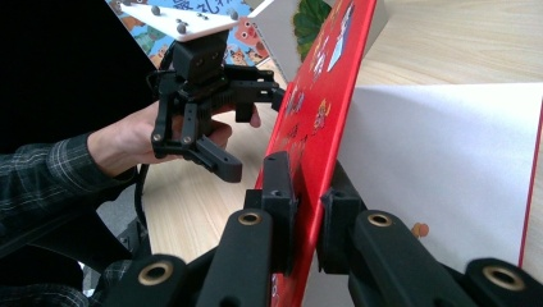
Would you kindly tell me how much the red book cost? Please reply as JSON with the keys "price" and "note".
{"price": null, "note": "The photo can't show what the book cost, so I can't tell."}

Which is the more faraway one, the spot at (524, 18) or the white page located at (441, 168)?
The spot at (524, 18).

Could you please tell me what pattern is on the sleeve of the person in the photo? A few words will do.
Dark plaid with light lines

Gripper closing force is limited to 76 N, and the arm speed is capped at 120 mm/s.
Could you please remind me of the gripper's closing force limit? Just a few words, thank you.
76 N at most

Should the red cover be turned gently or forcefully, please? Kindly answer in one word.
Gently

